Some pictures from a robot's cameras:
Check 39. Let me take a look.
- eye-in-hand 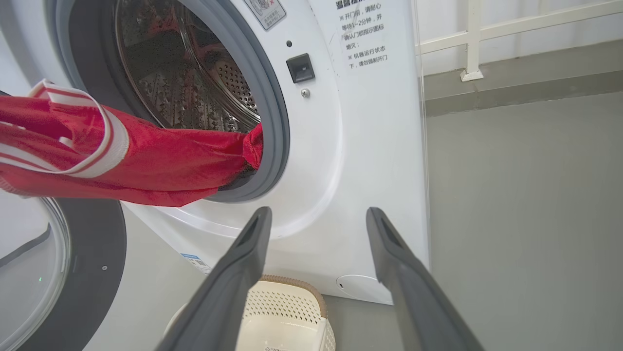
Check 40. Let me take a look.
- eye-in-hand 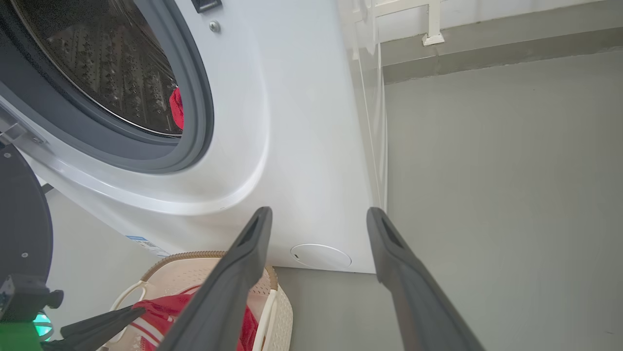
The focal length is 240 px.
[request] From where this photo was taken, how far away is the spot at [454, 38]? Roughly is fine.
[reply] 83 cm
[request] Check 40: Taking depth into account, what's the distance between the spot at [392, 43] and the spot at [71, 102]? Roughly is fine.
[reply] 98 cm
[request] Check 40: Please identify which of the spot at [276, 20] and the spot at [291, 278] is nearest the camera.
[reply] the spot at [276, 20]
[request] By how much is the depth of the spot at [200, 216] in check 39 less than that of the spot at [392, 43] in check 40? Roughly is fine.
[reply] 49 cm
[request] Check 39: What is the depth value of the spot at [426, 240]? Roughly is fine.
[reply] 28 cm
